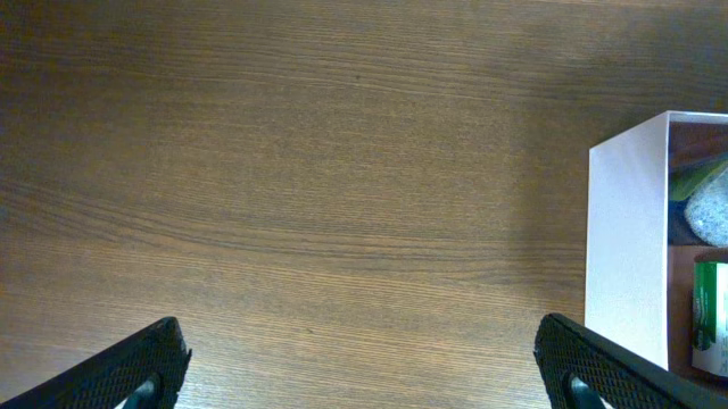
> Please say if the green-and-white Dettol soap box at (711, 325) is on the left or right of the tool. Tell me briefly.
Right, judging by the image.
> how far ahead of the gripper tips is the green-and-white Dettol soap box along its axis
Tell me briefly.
153 millimetres in the pointing direction.
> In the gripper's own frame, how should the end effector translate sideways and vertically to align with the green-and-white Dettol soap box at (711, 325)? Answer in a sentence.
It's 280 millimetres to the right and 145 millimetres down in the gripper's frame.
